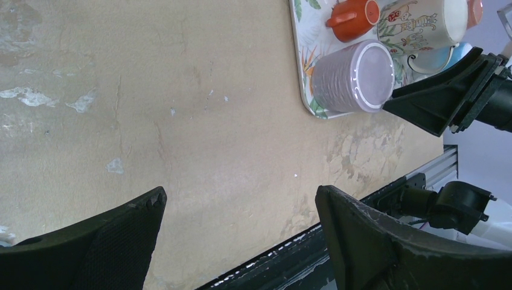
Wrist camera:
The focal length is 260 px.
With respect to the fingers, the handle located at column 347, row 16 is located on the right.
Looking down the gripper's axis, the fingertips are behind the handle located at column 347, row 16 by 33.2 centimetres.
